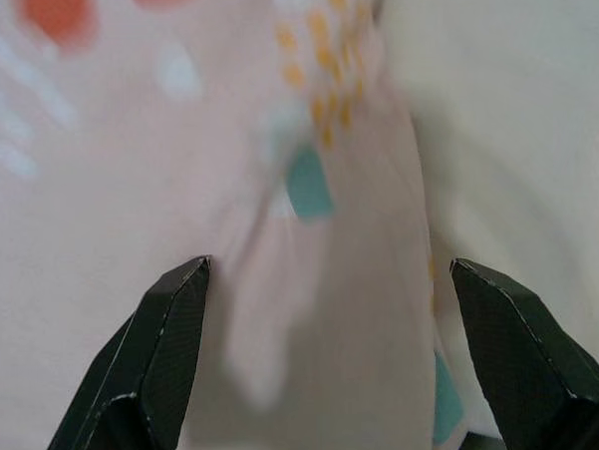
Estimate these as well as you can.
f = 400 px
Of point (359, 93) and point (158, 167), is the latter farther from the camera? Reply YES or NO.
NO
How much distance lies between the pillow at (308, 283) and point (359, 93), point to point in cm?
6.5 centimetres
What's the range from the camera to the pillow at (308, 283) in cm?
12.1 centimetres
